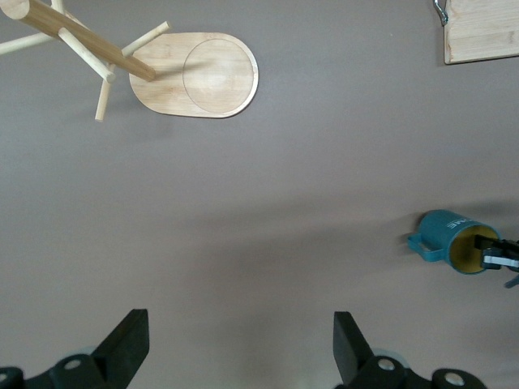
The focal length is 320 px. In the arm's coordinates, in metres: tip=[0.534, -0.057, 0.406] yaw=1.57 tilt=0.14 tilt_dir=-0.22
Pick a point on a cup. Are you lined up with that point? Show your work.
Cup: pixel (446, 235)
Where the gripper would land: (262, 182)
Offset right in the picture ≈ 0.275 m
Offset up in the picture ≈ -0.066 m
Picture right, in the arm's axes = (cos(yaw), sin(yaw)) = (cos(1.57), sin(1.57)) = (0.001, 1.000)
Picture up, in the arm's axes = (-sin(yaw), cos(yaw)) = (-1.000, 0.001)
Move = offset right × picture right + offset up × picture up = 0.275 × (0.001, 1.000) + (-0.066) × (-1.000, 0.001) = (0.066, 0.275) m
Target = tip + move = (0.534, -0.057) + (0.066, 0.275) = (0.600, 0.218) m
Distance to move = √(0.066² + 0.275²) = 0.283 m
Lined up (within 0.02 m)? 0.283 ≥ 0.02, so no
